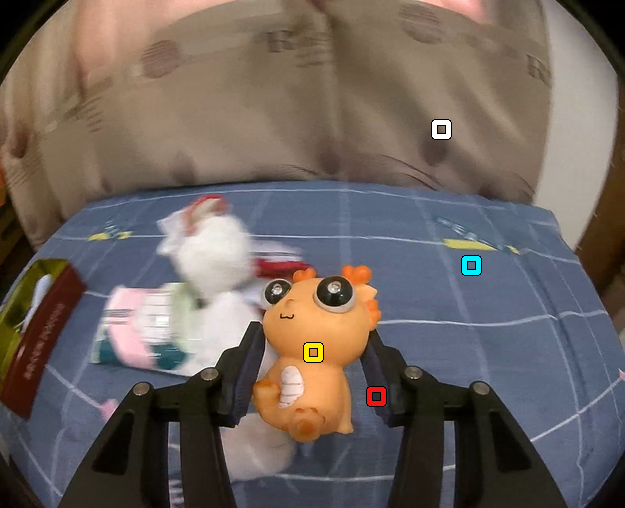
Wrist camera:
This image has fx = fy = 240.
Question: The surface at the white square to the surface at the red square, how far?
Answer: Close to 405 millimetres.

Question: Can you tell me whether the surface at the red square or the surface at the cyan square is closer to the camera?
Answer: It's the surface at the red square.

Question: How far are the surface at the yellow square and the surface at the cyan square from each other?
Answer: About 250 millimetres, straight-line.

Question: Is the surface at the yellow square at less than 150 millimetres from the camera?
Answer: Yep.

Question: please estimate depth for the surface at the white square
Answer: Approximately 308 millimetres.

